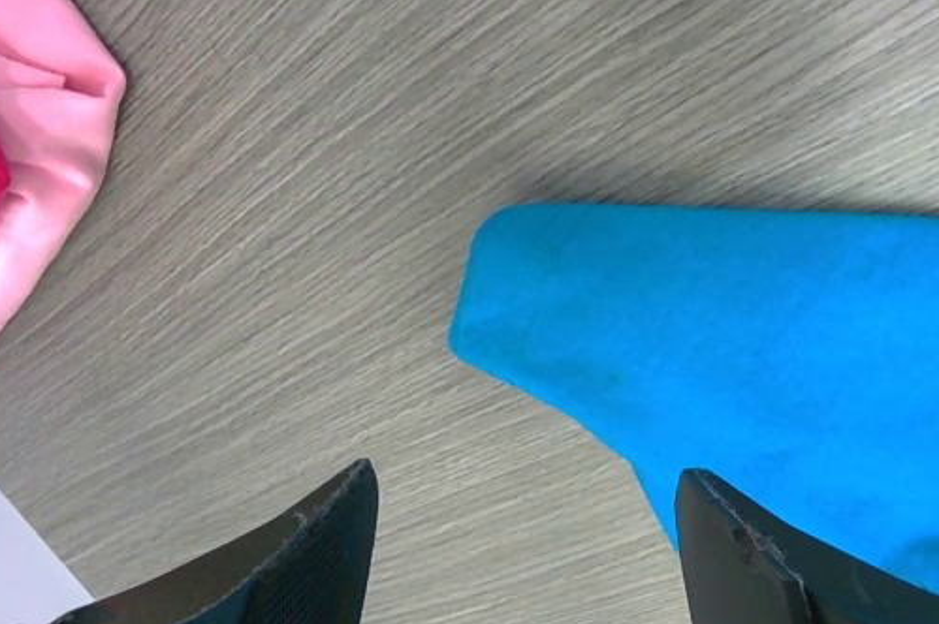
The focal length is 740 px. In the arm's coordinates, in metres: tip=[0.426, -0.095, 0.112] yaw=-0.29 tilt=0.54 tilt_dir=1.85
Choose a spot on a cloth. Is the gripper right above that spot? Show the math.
Cloth: at (917, 386)
Where the gripper would land: (621, 340)
Error right in the picture ~ 0.084 m
Error up in the picture ~ -0.004 m
Picture right, in the arm's axes = (cos(yaw), sin(yaw)) = (cos(-0.29), sin(-0.29)) = (0.958, -0.286)
Picture up, in the arm's axes = (-sin(yaw), cos(yaw)) = (0.286, 0.958)
Move = error right * picture right + error up * picture up = 0.084 * (0.958, -0.286) + (-0.004) * (0.286, 0.958) = (0.079, -0.028) m
Target = tip + move = (0.426, -0.095) + (0.079, -0.028) = (0.505, -0.123) m
Distance to move = sqrt(0.079**2 + (-0.028)**2) = 0.084 m
Lined up (within 0.02 m)? 0.084 >= 0.02, so no
